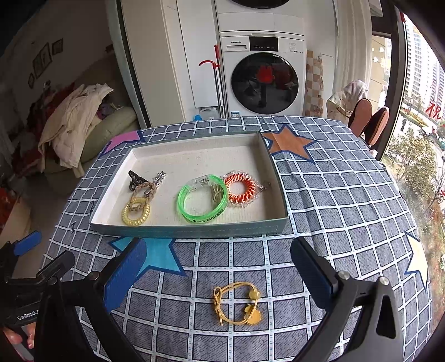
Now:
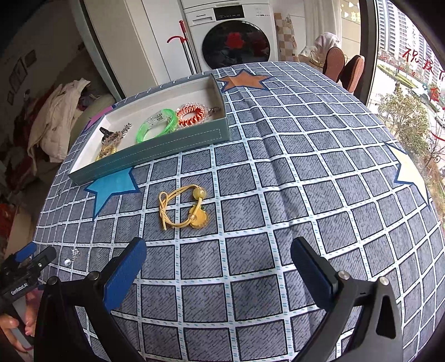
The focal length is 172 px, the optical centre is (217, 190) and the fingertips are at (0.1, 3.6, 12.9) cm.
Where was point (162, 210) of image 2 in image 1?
[217, 306]
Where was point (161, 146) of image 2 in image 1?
[214, 231]
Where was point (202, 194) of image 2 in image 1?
[259, 296]
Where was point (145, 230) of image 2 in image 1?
[196, 319]
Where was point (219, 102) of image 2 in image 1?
[271, 177]
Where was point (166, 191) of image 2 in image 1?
[219, 285]
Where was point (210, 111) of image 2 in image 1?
[261, 188]
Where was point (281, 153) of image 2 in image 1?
[327, 254]
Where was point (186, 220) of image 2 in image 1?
[242, 319]
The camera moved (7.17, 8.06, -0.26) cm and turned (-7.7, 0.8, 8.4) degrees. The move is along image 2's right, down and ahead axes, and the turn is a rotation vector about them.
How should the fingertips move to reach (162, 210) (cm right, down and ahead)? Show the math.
Match in image 1: (217, 306)
Lens distortion: too large to triangulate
Depth: about 16.9 cm
Right of the camera: about -5.7 cm
Down from the camera: about 2.1 cm
From the fingertips = (right, down, depth) - fingertips = (-5.7, 2.1, 16.9) - (0.1, 3.6, 12.9) = (-5.8, -1.5, 4.0) cm
Would closing now pinch that exact spot? no
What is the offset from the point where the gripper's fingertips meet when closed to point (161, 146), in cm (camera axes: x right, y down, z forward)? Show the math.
Match in image 1: (214, 231)
Lens distortion: too large to triangulate
Depth: about 21.1 cm
Right of the camera: about -7.3 cm
Down from the camera: about -5.8 cm
From the fingertips = (right, down, depth) - fingertips = (-7.3, -5.8, 21.1) - (0.1, 3.6, 12.9) = (-7.4, -9.4, 8.2) cm
Would closing now pinch that exact spot? no
